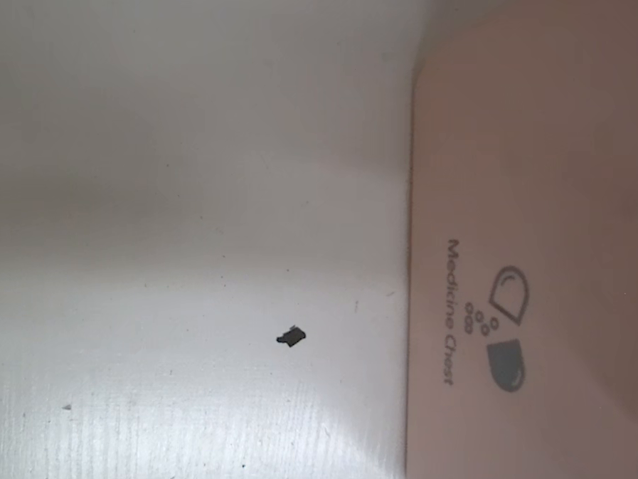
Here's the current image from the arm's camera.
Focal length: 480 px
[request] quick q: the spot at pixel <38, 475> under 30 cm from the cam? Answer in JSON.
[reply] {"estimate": true}
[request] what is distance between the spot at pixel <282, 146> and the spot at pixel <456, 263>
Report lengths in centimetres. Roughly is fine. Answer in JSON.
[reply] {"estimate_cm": 8}
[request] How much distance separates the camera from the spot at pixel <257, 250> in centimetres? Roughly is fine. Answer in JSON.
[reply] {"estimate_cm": 20}
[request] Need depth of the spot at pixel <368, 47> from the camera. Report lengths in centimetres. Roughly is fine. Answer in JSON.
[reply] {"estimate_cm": 22}
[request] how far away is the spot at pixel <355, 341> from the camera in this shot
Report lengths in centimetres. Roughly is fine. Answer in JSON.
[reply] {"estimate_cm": 22}
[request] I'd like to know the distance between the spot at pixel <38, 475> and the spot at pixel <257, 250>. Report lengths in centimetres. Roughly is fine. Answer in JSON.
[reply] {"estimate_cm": 13}
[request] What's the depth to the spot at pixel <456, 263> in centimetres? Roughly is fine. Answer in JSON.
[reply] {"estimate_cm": 20}
